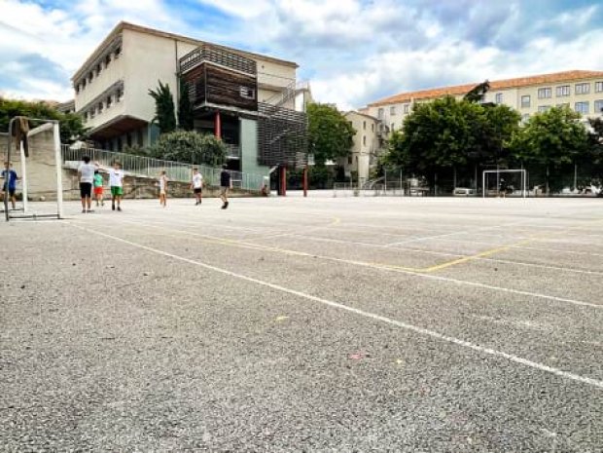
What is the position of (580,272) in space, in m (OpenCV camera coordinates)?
(3.37, 0.55, 5.41)

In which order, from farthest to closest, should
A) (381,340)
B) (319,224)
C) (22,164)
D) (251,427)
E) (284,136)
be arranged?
(284,136)
(22,164)
(319,224)
(381,340)
(251,427)

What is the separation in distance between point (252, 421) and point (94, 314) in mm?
2251

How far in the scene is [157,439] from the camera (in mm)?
1948

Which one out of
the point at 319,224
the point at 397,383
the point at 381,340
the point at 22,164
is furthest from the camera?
the point at 22,164

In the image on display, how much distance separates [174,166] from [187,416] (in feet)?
97.9

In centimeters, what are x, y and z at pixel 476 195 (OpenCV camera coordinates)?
(1688, -301, 4331)

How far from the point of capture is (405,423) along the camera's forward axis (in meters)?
2.06

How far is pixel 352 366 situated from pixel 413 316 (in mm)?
1164

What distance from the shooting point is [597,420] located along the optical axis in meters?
2.06

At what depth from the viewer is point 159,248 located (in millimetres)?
7391

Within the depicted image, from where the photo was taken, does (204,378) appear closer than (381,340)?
Yes

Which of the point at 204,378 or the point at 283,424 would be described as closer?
the point at 283,424

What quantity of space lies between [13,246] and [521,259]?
798 centimetres

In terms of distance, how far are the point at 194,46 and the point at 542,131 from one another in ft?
104

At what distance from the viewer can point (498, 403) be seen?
2230 mm

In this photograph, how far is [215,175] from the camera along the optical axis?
32781 mm

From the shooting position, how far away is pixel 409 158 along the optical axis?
47.2 m

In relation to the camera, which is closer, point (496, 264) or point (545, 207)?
point (496, 264)

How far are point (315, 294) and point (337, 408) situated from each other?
7.20ft

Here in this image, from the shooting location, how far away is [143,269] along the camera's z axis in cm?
566

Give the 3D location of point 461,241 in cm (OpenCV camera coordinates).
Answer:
(297, 27, 832)

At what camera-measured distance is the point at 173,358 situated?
2809 millimetres
